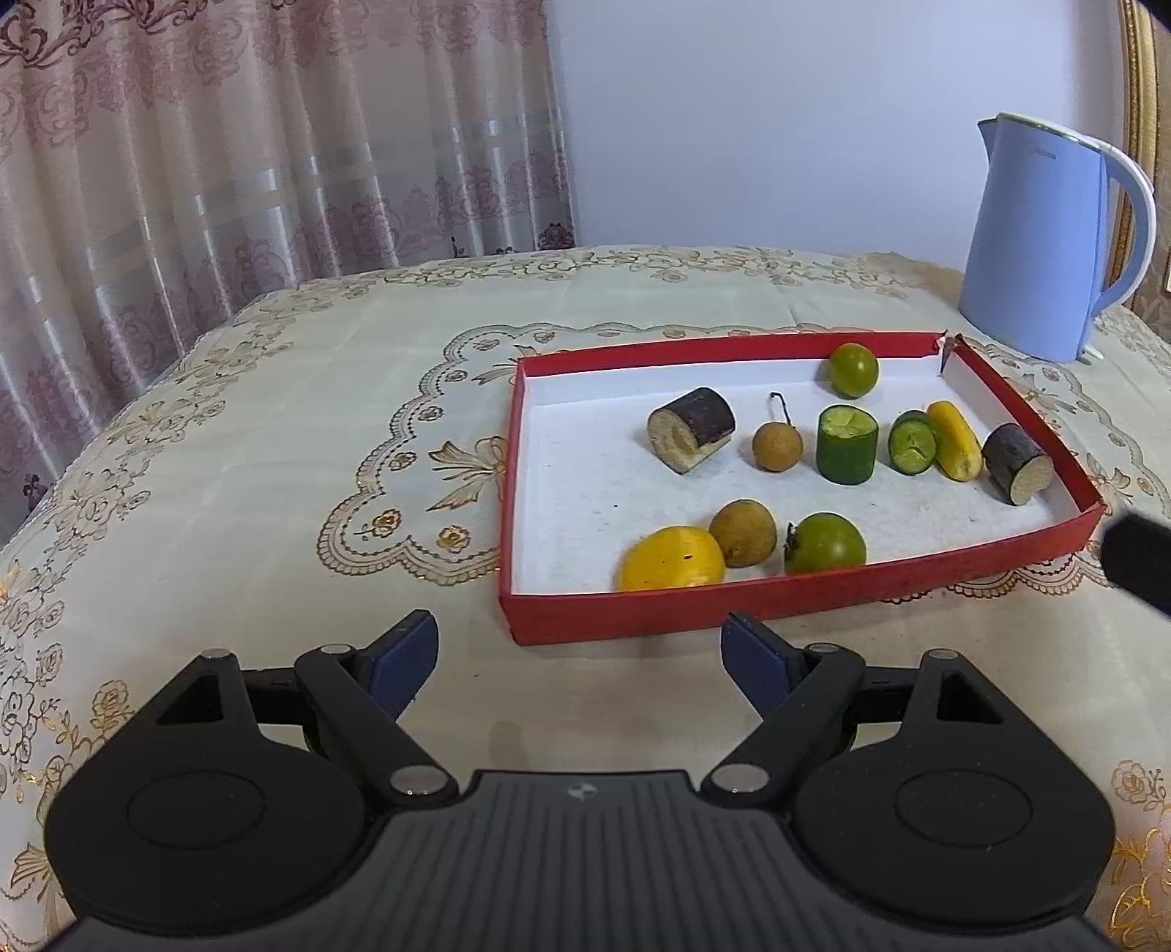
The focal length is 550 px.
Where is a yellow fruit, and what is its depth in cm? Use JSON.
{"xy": [677, 556], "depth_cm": 21.4}
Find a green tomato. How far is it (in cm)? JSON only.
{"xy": [823, 543], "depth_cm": 20.5}
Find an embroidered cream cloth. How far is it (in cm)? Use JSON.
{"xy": [302, 487], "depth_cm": 31.5}
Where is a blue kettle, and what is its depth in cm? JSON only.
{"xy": [1022, 246], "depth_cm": 34.7}
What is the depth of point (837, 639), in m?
0.206
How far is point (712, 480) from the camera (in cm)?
28.4
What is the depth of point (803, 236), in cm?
109.4
